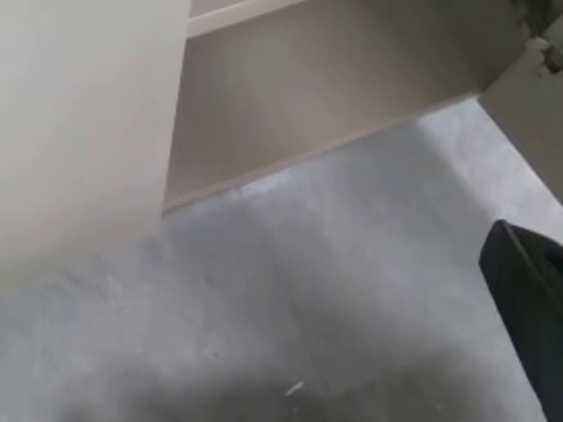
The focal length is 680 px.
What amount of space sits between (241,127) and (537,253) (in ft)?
1.853

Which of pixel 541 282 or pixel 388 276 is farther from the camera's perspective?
pixel 388 276

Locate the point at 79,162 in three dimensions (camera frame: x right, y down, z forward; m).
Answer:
(-0.132, -0.032, 0.428)

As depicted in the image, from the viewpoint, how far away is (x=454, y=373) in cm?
78.5

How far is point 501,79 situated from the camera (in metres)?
0.726

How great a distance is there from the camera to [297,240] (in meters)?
0.791

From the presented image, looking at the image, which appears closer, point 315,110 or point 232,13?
point 232,13

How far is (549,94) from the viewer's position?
2.250 ft

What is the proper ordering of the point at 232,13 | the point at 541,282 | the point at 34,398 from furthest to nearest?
the point at 34,398 → the point at 232,13 → the point at 541,282

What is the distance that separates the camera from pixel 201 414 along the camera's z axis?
0.705 m

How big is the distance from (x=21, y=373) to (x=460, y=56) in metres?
0.577

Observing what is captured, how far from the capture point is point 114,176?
1.579 ft

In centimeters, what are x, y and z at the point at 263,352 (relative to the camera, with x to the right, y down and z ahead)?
(-2.1, 15.9, 74.2)

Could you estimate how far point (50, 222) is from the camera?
497mm

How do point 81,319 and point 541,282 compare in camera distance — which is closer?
point 541,282

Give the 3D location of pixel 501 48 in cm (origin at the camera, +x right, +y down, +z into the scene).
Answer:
(21.4, -15.8, 71.7)

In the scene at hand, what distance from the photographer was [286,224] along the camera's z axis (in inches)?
31.24

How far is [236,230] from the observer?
2.547ft

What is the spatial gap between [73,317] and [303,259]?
0.270 m

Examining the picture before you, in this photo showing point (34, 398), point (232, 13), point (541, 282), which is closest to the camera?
point (541, 282)

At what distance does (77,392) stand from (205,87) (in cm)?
34.5

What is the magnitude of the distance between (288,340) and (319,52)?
31.0 cm

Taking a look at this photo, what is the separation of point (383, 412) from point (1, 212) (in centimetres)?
49.4
